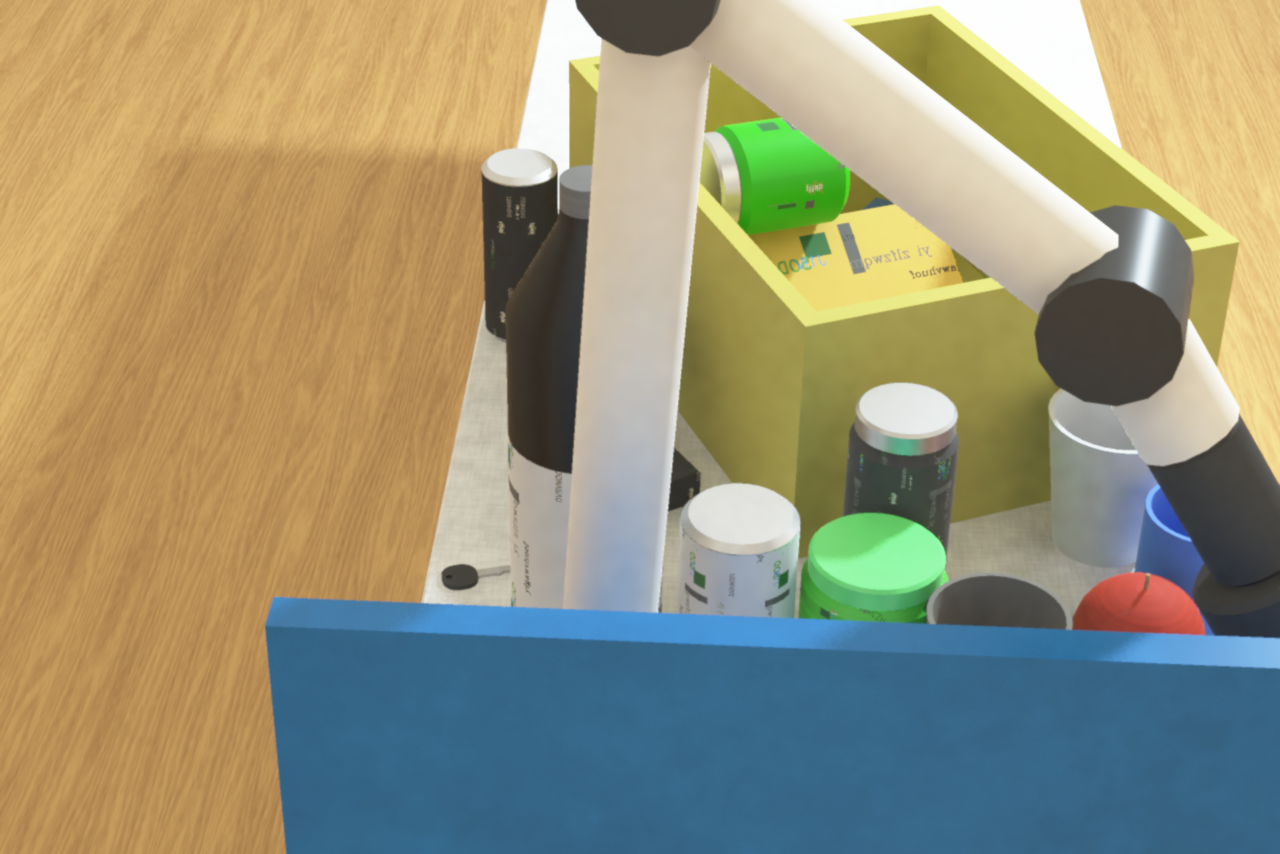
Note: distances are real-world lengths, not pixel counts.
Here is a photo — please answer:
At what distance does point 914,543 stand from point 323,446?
153.1cm

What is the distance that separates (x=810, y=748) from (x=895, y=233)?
26.85 inches

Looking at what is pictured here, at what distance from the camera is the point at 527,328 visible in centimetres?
121.0

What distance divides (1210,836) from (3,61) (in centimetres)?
300.1

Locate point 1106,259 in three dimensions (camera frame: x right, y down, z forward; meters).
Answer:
(0.196, -0.070, 0.966)

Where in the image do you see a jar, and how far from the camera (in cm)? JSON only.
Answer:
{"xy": [772, 176], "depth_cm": 151.8}

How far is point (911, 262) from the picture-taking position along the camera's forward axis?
159.4 centimetres

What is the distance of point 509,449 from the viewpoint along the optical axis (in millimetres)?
1272

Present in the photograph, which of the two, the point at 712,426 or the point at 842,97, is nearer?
the point at 842,97

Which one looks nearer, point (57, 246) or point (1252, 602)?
point (1252, 602)

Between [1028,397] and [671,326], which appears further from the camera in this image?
[1028,397]

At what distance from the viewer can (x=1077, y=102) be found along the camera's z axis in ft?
6.588

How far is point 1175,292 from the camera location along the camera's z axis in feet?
3.171

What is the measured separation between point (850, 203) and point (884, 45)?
13.2 centimetres

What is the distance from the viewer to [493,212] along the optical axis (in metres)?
1.597

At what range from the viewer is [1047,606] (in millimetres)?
1260

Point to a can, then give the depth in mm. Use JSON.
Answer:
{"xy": [514, 223], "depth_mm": 1595}

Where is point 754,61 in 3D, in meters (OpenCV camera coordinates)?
(0.047, -0.150, 0.947)

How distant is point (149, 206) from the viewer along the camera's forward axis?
10.574ft
